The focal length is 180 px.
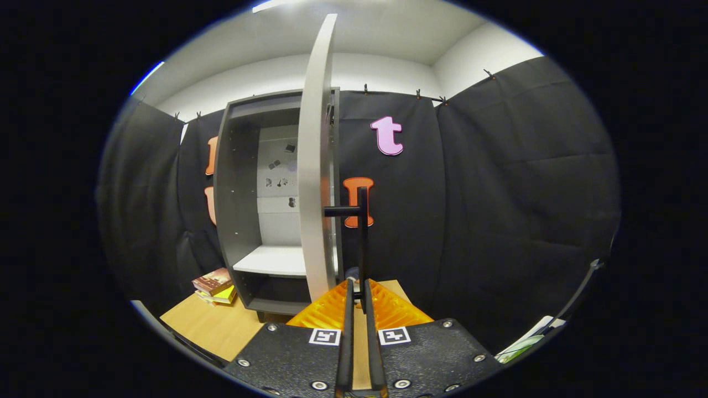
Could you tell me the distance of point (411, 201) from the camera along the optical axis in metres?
1.00

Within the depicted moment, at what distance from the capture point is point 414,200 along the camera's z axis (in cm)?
99.8

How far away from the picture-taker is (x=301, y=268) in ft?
1.60

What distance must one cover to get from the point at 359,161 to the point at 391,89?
70.5cm

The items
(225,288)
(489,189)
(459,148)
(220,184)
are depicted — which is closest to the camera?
(220,184)

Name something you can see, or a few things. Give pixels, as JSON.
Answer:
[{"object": "black door handle", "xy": [362, 231]}, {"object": "grey shoe cabinet door", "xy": [316, 165]}, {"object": "desk", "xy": [213, 325]}]

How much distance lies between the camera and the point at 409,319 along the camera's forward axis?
7.7 centimetres

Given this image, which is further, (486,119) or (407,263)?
(407,263)

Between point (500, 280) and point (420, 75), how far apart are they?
5.794 ft

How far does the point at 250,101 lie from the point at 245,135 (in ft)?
0.57

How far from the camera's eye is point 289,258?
56.2 centimetres

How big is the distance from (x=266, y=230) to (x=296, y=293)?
331mm

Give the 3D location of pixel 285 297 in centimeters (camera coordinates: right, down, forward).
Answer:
(-28.1, 39.7, 56.8)

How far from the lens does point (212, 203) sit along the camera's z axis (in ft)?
2.68

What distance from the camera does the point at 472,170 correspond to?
2.795ft

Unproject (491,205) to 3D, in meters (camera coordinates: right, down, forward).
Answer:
(0.685, -0.003, 0.756)

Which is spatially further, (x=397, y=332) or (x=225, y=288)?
(x=225, y=288)

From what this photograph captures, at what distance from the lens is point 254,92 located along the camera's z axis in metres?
0.87
